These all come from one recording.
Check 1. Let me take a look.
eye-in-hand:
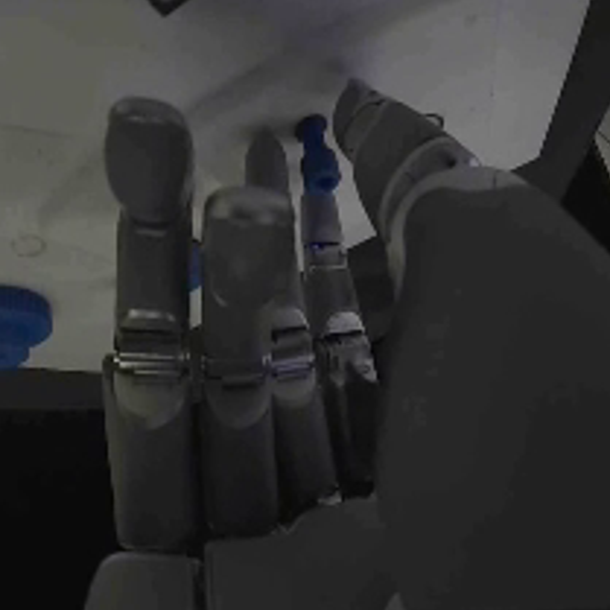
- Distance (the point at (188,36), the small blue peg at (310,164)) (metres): 0.05
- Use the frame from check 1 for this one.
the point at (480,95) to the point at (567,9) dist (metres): 0.05
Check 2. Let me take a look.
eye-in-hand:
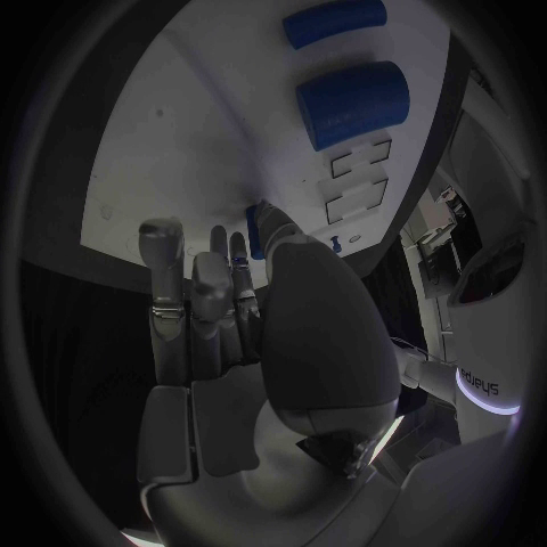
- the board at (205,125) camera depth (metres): 0.07
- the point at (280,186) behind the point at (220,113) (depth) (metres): 0.07
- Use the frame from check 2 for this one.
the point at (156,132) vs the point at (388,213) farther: point at (388,213)
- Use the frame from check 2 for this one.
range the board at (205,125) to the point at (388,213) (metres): 0.27
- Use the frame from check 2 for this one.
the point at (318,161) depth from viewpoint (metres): 0.12
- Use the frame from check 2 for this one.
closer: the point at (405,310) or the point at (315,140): point at (315,140)
